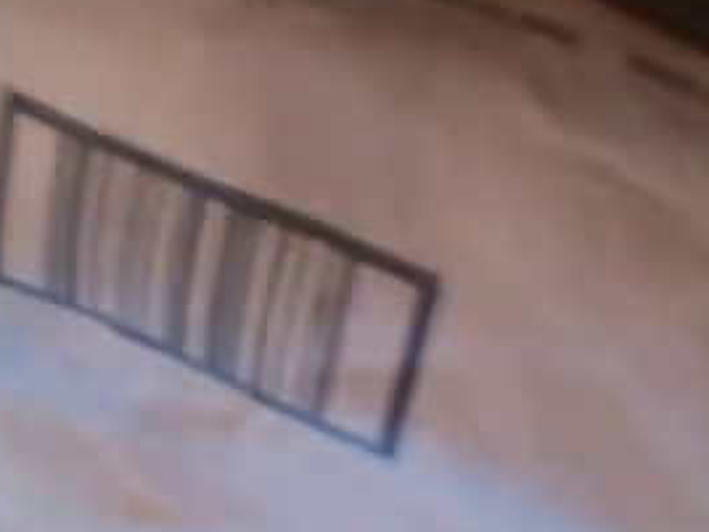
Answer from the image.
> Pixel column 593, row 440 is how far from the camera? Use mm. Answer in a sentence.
The z-distance from the camera to pixel column 593, row 440 is 223 mm.
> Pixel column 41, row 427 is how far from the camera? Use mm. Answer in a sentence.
The z-distance from the camera to pixel column 41, row 427 is 280 mm.
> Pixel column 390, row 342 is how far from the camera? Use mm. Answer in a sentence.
The z-distance from the camera to pixel column 390, row 342 is 229 mm.
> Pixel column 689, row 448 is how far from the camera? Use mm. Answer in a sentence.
The z-distance from the camera to pixel column 689, row 448 is 217 mm.
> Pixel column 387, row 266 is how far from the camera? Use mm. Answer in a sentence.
The z-distance from the camera to pixel column 387, row 266 is 223 mm.
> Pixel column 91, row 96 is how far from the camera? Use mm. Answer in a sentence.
The z-distance from the camera to pixel column 91, row 96 is 231 mm.
